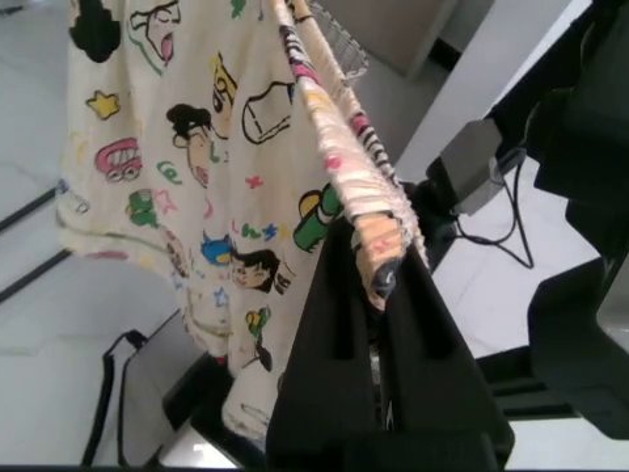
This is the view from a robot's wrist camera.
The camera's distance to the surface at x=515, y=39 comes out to 88.4 centimetres.
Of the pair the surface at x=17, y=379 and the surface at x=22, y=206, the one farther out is the surface at x=22, y=206.
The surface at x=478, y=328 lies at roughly 121.4 centimetres from the camera.
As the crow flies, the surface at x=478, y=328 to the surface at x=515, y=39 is 76.1 centimetres.
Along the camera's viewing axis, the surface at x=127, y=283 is 105.8 centimetres out.
